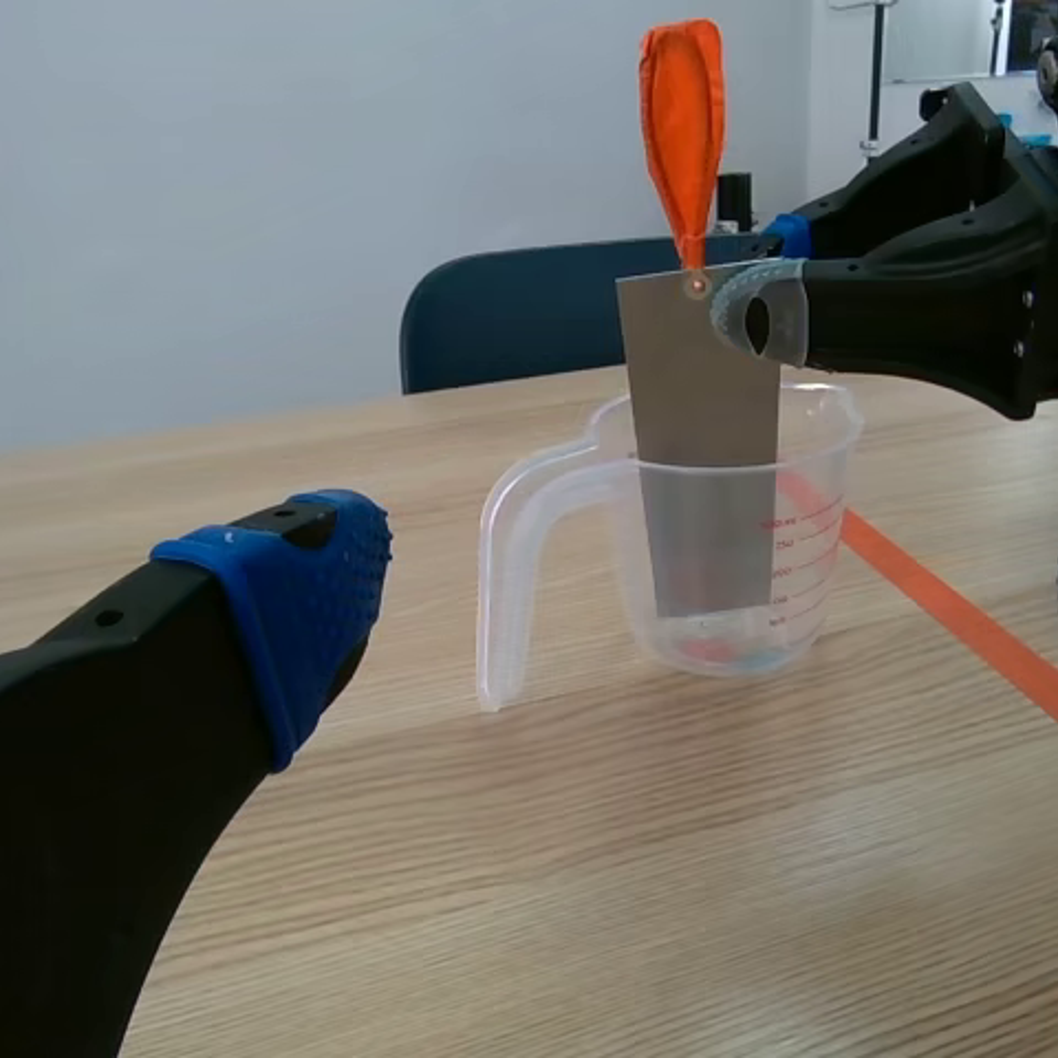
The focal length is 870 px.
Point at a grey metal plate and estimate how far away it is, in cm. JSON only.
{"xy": [699, 422], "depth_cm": 24.8}
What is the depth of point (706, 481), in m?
0.257
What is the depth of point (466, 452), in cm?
52.3
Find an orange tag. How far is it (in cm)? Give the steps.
Pixel: (679, 122)
Edge pixels: (644, 148), (724, 143)
Apparent size = sqrt((724 - 644)^2 + (148 - 143)^2) = 80 px
Real size: about 1.7 cm
Depth = focal length * real size / apparent size = 870 * 1.7 / 80 = 18.5 cm
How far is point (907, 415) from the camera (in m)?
0.548
